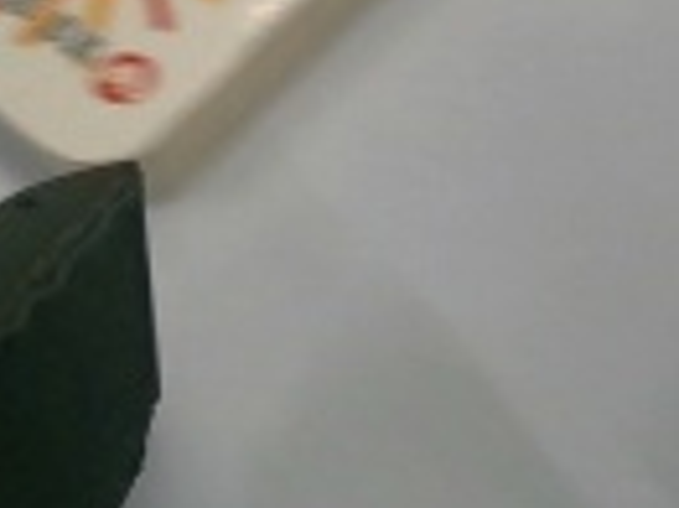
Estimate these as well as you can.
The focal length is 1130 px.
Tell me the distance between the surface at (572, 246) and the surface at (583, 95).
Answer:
Around 0.9 in.
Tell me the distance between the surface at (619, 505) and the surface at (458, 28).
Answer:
Around 2.9 in.
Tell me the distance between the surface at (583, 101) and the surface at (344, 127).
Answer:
Around 1.3 in.
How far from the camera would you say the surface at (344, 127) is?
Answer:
Around 6.3 in.
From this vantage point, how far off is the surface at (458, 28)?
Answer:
Around 6.5 in.
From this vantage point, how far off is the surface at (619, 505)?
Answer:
Around 5.3 in.
